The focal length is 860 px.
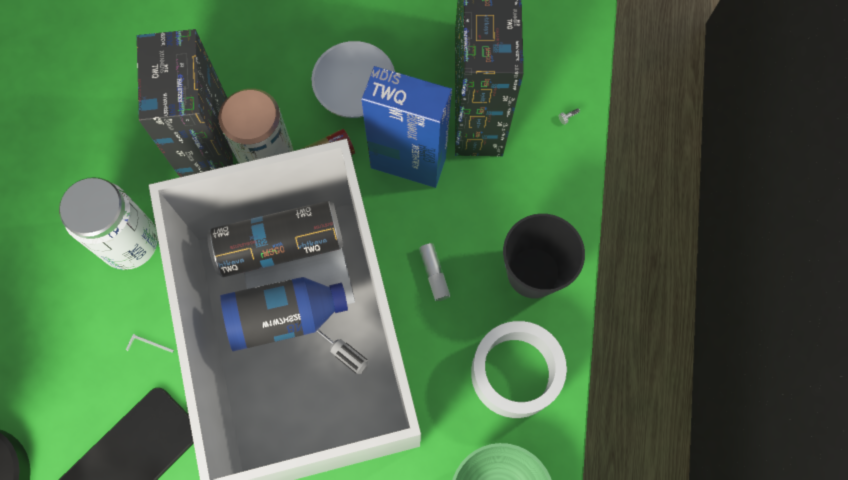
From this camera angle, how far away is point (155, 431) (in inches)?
36.84

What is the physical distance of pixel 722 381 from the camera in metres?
1.46

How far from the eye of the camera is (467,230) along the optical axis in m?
1.01

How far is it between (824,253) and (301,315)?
705 mm

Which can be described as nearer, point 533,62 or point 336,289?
point 336,289

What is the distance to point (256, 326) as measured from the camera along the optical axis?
848 millimetres

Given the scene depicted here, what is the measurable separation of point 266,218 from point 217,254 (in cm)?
6.2

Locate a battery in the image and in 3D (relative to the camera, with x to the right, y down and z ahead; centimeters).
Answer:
[434,272], at (1.2, 3.7, 98.1)

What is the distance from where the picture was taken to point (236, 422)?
94.4 centimetres

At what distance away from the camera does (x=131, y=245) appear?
0.94 meters

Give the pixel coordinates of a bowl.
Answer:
(346, 76)

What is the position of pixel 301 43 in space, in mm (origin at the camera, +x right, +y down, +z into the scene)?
(-155, -248, 1086)

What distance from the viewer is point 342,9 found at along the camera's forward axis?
3.613 feet

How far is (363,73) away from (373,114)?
0.20 metres

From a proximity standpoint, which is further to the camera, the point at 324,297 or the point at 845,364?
the point at 845,364

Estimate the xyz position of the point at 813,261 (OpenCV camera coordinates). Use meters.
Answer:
(0.525, 0.029, 1.159)

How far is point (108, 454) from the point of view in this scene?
3.045 feet

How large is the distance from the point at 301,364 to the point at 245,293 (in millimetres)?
141

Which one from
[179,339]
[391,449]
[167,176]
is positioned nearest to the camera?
[179,339]
